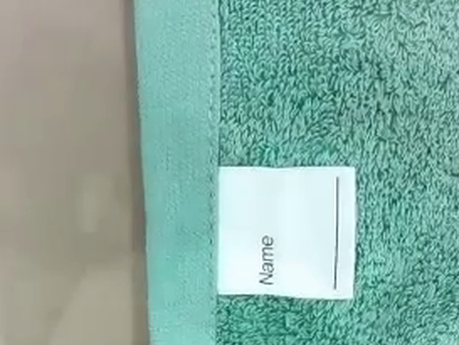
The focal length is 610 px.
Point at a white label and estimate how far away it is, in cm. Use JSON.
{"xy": [286, 221], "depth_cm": 14.0}
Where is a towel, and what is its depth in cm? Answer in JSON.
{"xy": [424, 19], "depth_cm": 12.2}
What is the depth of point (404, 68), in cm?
12.7
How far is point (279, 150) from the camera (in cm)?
13.5
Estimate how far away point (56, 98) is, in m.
0.133
